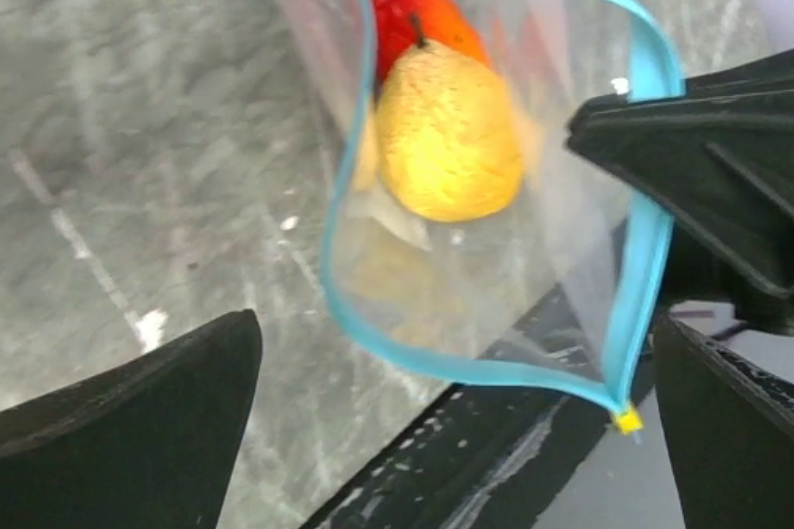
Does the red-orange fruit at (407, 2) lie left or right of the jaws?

Left.

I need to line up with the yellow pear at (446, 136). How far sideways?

1.0 cm left.

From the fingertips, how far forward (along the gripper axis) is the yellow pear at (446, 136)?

13.3 cm.

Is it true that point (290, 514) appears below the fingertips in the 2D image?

Yes.

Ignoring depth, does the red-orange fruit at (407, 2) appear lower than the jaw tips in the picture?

No.

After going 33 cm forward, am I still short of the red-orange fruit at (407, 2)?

No.

